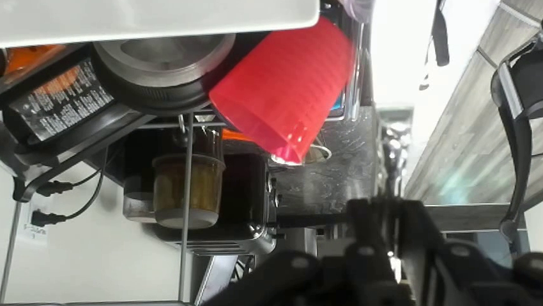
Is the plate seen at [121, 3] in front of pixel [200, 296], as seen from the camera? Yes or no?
yes
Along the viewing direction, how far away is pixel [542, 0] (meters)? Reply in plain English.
Pixel [542, 0] sits 1.822 m from the camera.
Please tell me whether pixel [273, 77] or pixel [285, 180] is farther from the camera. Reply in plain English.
Of pixel [273, 77] and pixel [285, 180], the one farther from the camera is pixel [285, 180].
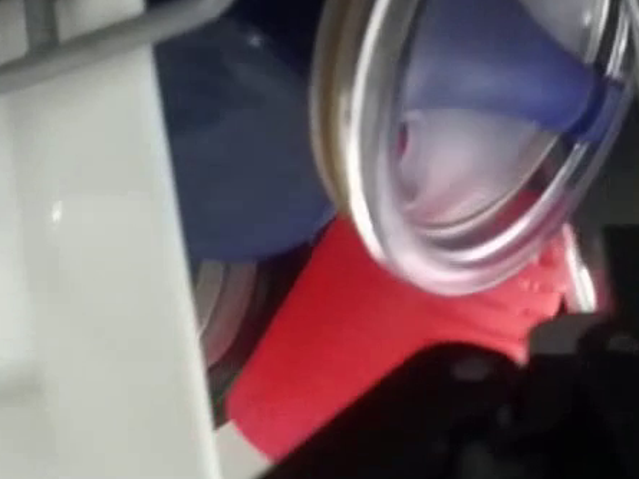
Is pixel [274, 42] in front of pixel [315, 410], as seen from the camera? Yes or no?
yes
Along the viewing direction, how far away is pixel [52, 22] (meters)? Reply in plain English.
Pixel [52, 22] sits 0.173 m from the camera.
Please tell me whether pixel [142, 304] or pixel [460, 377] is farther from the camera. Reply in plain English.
Of pixel [142, 304] and pixel [460, 377], the one farther from the camera is pixel [142, 304].
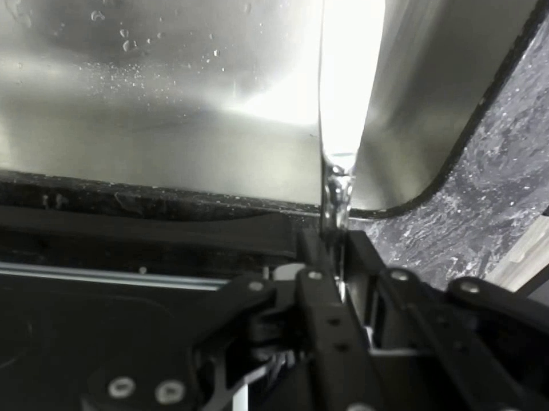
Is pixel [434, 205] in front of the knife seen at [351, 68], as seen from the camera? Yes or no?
no
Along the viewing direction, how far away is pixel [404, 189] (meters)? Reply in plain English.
Pixel [404, 189] sits 0.326 m from the camera.
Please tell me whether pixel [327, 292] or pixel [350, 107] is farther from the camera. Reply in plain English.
Of pixel [327, 292] and pixel [350, 107], the one farther from the camera is pixel [350, 107].
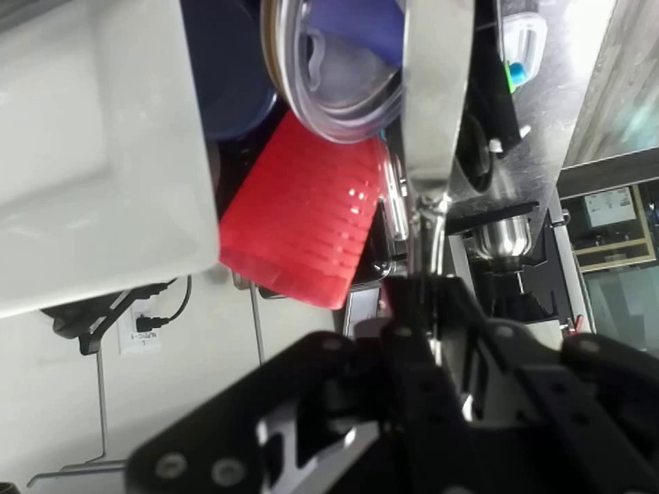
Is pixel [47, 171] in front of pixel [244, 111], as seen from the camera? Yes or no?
yes
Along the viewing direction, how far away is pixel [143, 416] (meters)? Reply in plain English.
Pixel [143, 416] sits 0.633 m from the camera.
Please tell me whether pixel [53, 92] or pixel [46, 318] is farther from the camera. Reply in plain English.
Of pixel [53, 92] and pixel [46, 318], the one farther from the camera is pixel [46, 318].
